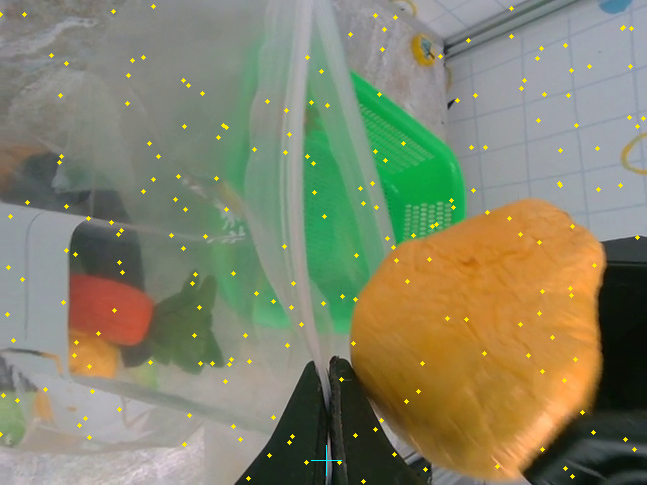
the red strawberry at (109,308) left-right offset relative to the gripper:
6.3 inches left
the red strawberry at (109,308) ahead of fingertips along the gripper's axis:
6.6 inches
